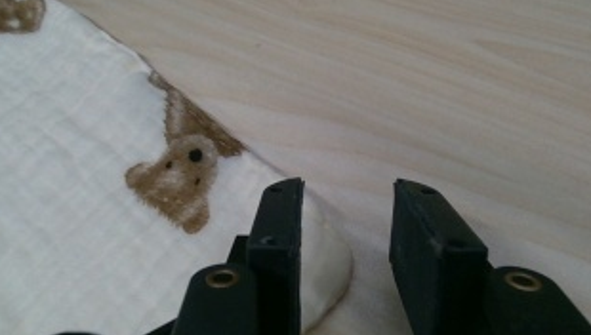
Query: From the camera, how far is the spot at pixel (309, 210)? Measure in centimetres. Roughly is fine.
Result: Approximately 13 cm.
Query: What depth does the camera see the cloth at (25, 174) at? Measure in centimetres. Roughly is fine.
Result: Approximately 16 cm.
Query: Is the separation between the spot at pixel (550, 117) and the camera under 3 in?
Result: No.
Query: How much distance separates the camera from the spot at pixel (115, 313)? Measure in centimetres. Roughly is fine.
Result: Approximately 13 cm.
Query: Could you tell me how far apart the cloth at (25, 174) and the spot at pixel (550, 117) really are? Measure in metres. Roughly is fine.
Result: Approximately 0.19 m.
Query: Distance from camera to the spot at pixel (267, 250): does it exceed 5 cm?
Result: Yes.
